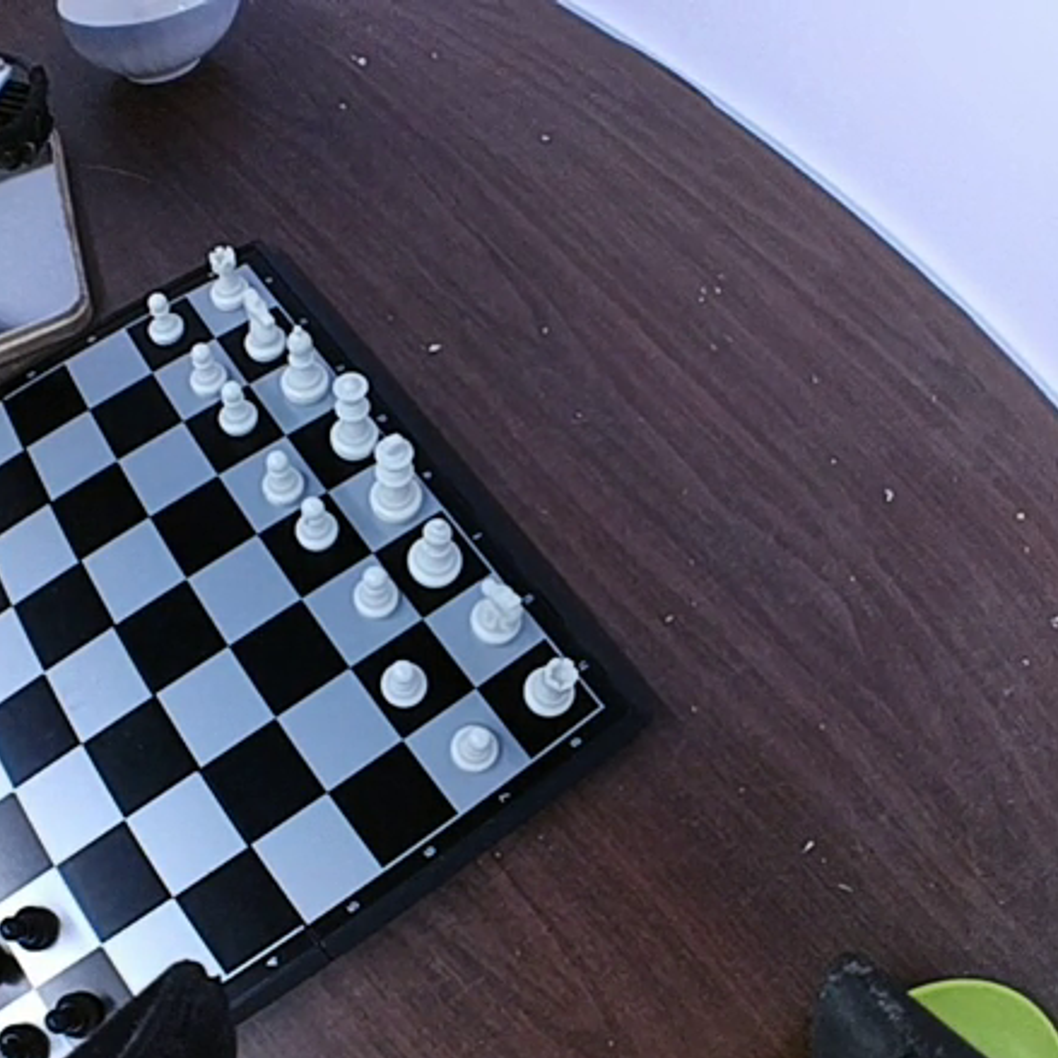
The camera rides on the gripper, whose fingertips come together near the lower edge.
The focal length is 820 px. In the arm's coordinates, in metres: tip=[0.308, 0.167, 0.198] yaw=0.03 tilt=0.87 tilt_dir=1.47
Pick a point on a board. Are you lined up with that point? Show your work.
Board: at (133, 733)
Spot straight below the gripper: (442, 965)
Gap right in the image ≈ -0.109 m
Gap up in the image ≈ 0.073 m
Image right, in the arm's axes = (cos(yaw), sin(yaw)) = (cos(0.03), sin(0.03)) = (1.000, 0.030)
Image up, in the arm's axes = (-sin(yaw), cos(yaw)) = (-0.030, 1.000)
Move = gap right * image right + gap up * image up = -0.109 * (1.000, 0.030) + 0.073 * (-0.030, 1.000) = (-0.111, 0.070) m
Target = tip + move = (0.308, 0.167) + (-0.111, 0.070) = (0.197, 0.237) m
Length of the move = sqrt((-0.111)^2 + 0.070^2) = 0.131 m
Lined up (within 0.02 m)? 0.131 >= 0.02, so no
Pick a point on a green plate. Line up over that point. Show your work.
Green plate: at (989, 1013)
Spot straight below the gripper: (442, 965)
Gap right in the image ≈ 0.214 m
Gap up in the image ≈ -0.042 m
Image right, in the arm's axes = (cos(yaw), sin(yaw)) = (cos(0.03), sin(0.03)) = (1.000, 0.030)
Image up, in the arm's axes = (-sin(yaw), cos(yaw)) = (-0.030, 1.000)
Move = gap right * image right + gap up * image up = 0.214 * (1.000, 0.030) + (-0.042) * (-0.030, 1.000) = (0.215, -0.036) m
Target = tip + move = (0.308, 0.167) + (0.215, -0.036) = (0.523, 0.131) m
Length of the move = sqrt(0.215^2 + (-0.036)^2) = 0.218 m
Lined up before moving (within 0.02 m)? 0.218 >= 0.02, so no
